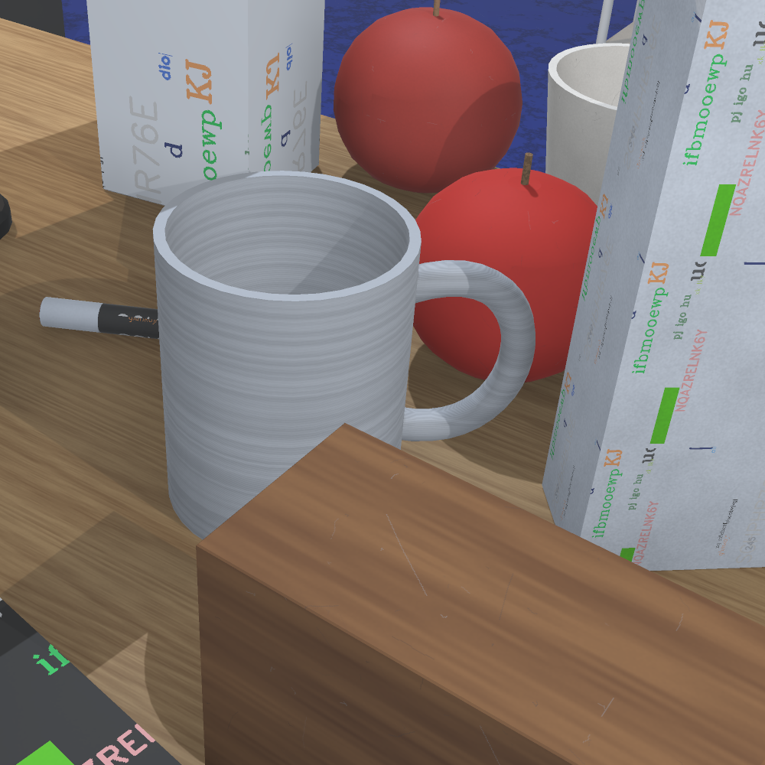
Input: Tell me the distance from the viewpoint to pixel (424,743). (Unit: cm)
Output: 20.0cm
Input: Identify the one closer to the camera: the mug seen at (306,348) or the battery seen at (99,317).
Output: the mug
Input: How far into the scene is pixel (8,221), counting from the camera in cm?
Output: 44.9cm
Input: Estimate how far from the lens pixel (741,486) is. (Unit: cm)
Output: 30.6cm
